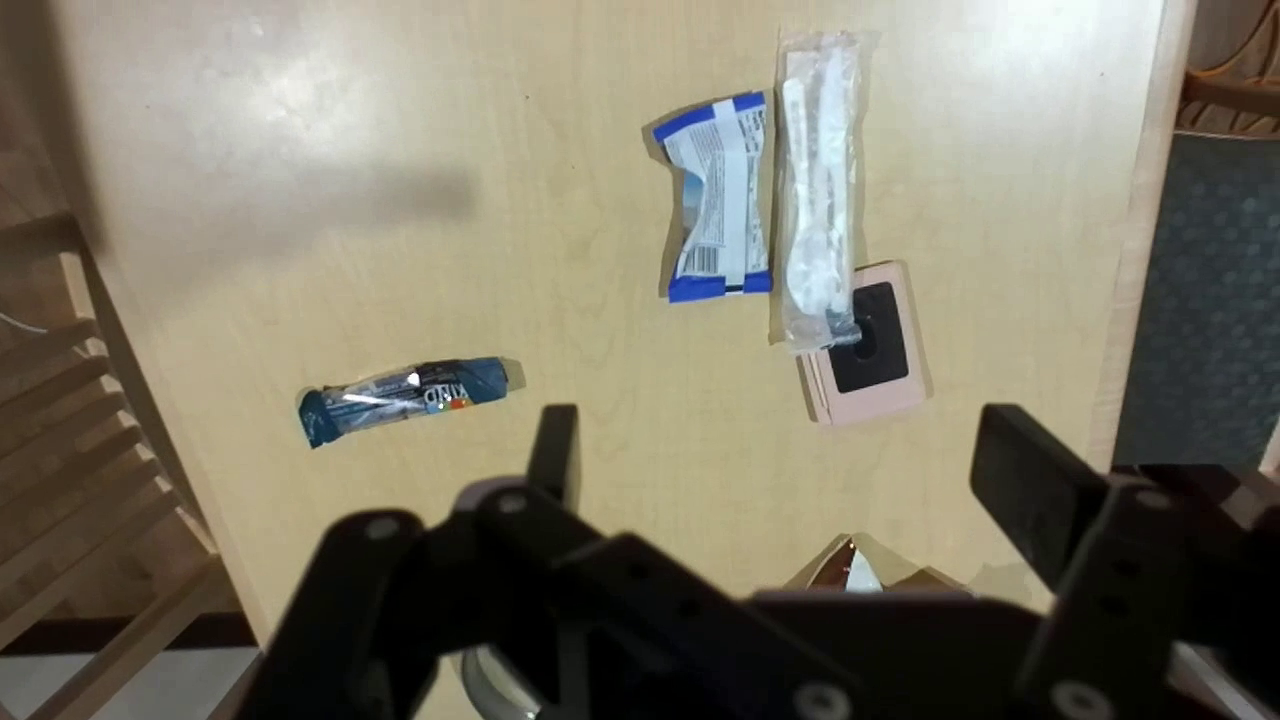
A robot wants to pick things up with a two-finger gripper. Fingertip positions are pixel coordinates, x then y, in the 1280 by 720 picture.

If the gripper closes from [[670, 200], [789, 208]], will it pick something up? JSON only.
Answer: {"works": true}

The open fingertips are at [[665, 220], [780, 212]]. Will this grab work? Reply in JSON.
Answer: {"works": true}

